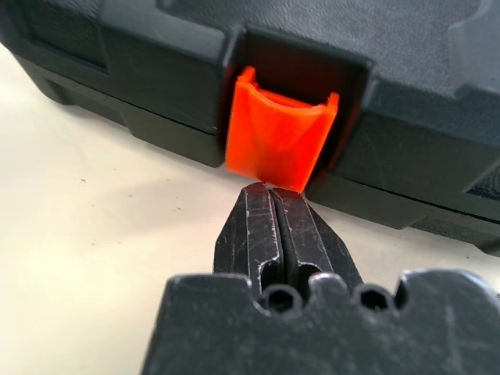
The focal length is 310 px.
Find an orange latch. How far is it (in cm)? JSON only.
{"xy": [277, 137], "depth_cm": 8.3}
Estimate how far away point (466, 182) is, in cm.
8.3
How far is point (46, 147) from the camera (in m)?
0.14
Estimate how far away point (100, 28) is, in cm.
8.1
